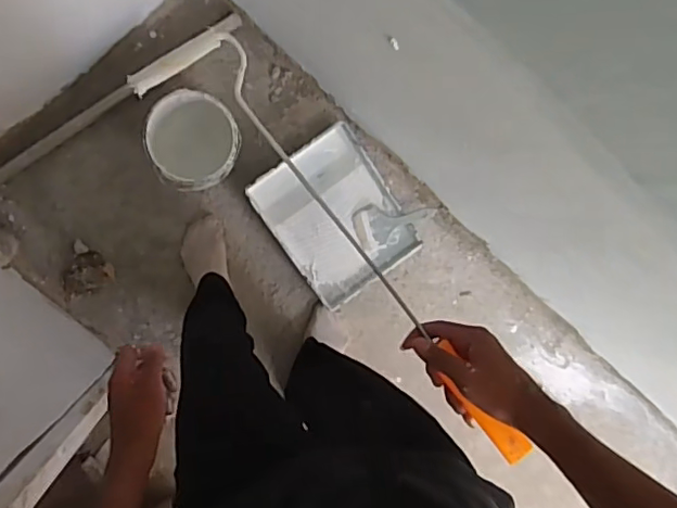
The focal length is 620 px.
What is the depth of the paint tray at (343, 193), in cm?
145.8
